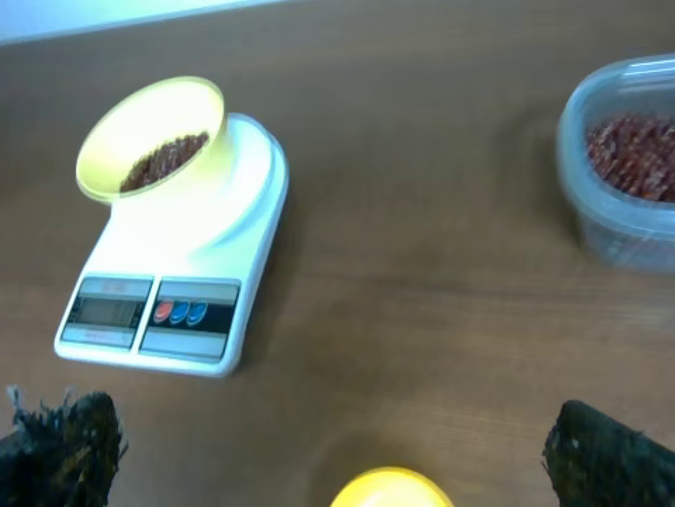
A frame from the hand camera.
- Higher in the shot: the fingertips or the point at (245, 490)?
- the fingertips
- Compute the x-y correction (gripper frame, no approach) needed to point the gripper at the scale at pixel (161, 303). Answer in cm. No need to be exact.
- left 13 cm, down 10 cm
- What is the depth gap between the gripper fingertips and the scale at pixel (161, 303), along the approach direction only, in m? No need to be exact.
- 0.21 m
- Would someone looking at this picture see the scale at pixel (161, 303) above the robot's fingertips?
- yes
